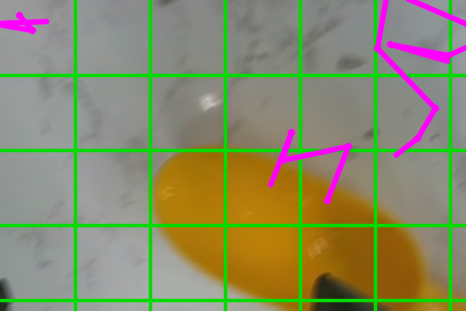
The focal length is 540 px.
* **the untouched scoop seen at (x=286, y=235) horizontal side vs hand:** Right.
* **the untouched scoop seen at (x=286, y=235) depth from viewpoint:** 240 mm.
